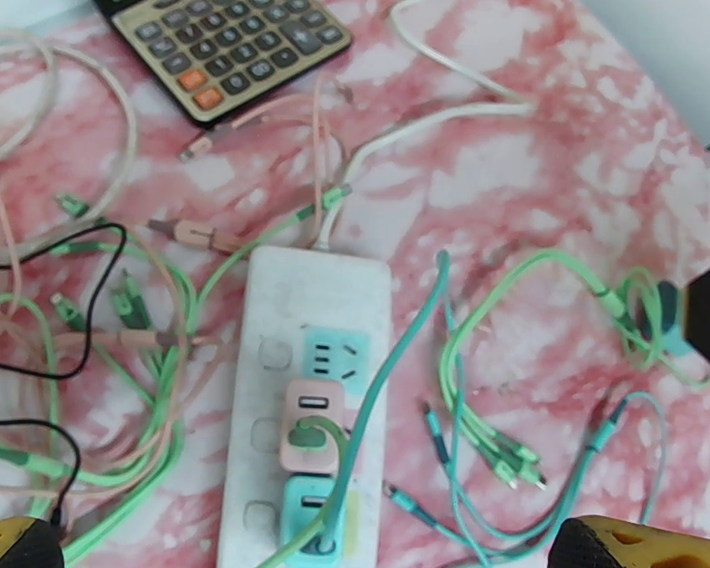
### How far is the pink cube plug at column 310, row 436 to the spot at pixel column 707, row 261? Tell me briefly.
roughly 39.6 cm

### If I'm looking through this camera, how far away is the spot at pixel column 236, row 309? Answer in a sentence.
That's 32.0 cm.

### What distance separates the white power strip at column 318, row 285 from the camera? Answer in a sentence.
I'd say 30.3 cm.

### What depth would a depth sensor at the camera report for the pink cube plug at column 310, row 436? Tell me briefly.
Approximately 21.3 cm.

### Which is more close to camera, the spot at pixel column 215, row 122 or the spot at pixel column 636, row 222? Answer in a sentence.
It's the spot at pixel column 215, row 122.

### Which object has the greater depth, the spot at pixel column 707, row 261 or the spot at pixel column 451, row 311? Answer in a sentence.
The spot at pixel column 707, row 261 is the farther one.

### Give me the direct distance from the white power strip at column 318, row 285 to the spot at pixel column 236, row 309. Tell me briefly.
approx 5.3 cm

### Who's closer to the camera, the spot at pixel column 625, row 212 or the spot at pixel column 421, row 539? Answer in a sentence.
The spot at pixel column 421, row 539 is nearer.

